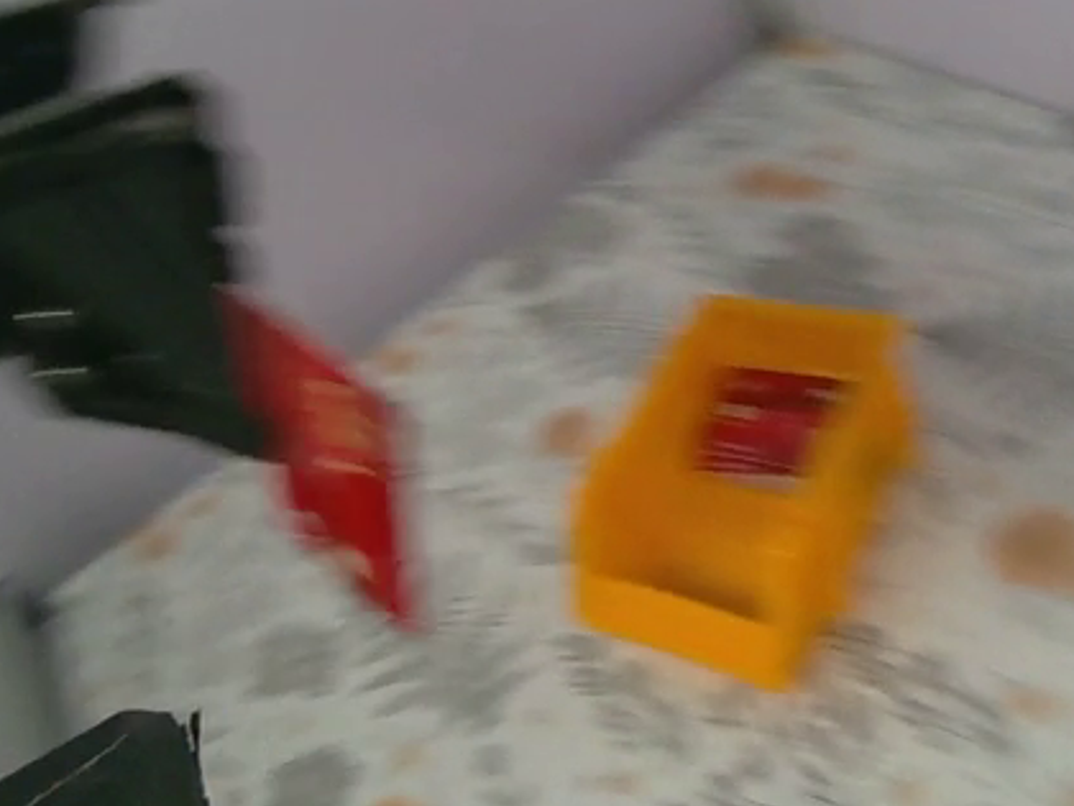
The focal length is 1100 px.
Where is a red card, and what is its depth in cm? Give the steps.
Location: (331, 418)
Edges: (290, 327), (401, 625)
Size in pixels = sqrt((401 - 290)^2 + (625 - 327)^2) = 318 px
Actual size ≈ 7.5 cm
Depth = focal length * actual size / size in pixels = 1100 * 7.5 / 318 = 25.9 cm
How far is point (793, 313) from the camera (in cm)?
55.6
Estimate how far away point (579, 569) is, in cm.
53.0
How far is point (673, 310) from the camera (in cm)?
71.6
